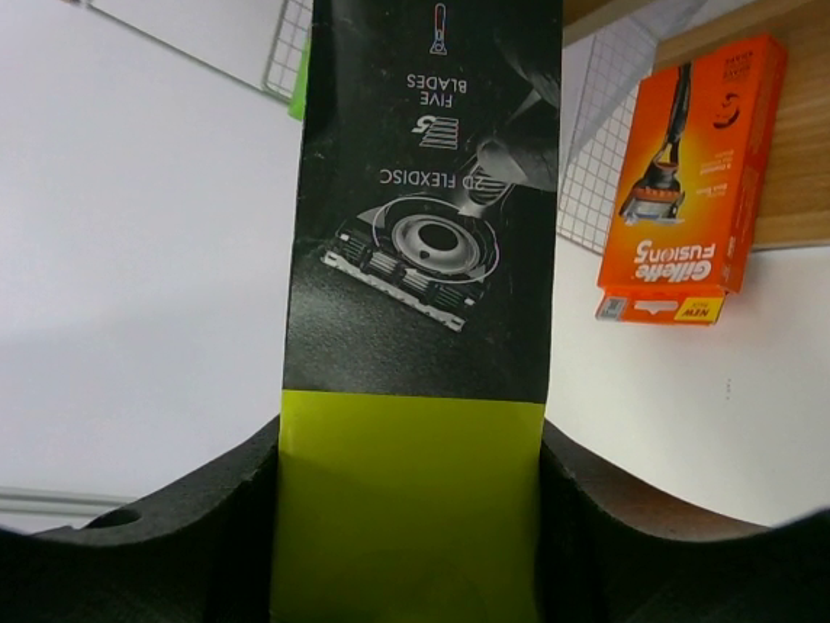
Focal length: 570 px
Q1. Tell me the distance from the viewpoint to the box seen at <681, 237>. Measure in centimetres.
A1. around 39.0cm

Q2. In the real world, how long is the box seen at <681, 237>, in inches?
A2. around 7.9in

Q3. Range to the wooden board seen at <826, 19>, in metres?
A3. around 0.362m

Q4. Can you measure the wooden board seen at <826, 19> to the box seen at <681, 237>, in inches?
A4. around 6.3in

